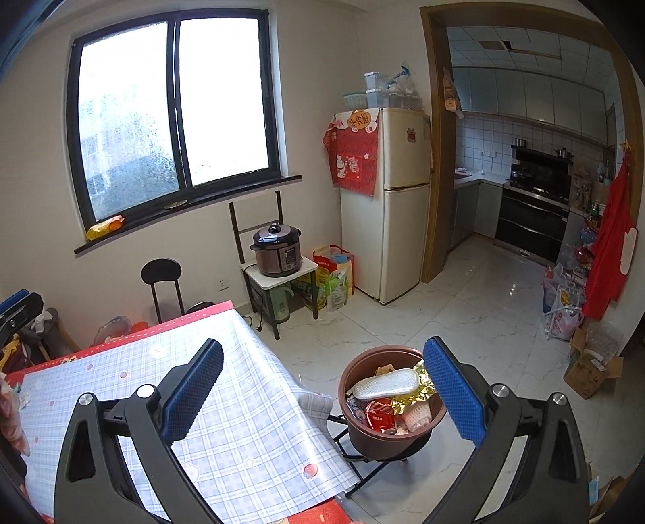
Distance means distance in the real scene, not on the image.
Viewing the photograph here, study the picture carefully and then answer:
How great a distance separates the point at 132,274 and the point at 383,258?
63.88 inches

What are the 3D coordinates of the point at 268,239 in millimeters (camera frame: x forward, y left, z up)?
(1337, 288, 158)

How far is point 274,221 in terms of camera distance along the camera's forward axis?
1.695 meters

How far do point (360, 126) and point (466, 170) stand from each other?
233.1 centimetres

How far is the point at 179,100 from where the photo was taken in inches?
42.26

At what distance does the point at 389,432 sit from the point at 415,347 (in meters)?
1.107

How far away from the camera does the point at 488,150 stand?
2561 mm

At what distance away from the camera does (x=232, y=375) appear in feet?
1.668

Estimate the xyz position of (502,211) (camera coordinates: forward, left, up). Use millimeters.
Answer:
(2352, -2176, 678)

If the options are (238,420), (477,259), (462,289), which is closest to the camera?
(238,420)

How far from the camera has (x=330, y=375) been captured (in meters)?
1.316

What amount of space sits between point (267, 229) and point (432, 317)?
4.238 ft

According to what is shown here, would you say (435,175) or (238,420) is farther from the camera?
(435,175)

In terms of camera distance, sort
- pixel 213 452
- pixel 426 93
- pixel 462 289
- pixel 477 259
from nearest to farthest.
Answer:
pixel 213 452
pixel 426 93
pixel 462 289
pixel 477 259

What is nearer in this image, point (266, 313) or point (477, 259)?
point (266, 313)

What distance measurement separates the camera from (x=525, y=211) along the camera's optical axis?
208.3cm

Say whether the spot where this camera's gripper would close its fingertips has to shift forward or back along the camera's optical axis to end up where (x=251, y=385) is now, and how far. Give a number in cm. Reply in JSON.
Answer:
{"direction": "forward", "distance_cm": 34.4}

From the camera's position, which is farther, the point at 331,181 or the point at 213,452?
the point at 331,181

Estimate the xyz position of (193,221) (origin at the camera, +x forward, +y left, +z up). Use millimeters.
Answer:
(1346, 776, 283)

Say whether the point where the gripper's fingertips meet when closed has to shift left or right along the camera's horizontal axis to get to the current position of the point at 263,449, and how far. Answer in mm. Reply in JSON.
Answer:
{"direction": "left", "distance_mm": 104}

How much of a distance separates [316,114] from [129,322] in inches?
73.87

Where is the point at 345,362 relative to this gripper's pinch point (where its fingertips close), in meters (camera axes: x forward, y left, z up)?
(1.262, -0.143, -0.522)

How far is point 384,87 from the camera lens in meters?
1.190

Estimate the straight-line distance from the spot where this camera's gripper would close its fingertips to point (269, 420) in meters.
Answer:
0.378

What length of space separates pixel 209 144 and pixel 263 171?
1.463 ft

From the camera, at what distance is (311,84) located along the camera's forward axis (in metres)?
1.422

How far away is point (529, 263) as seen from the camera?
2.143 metres
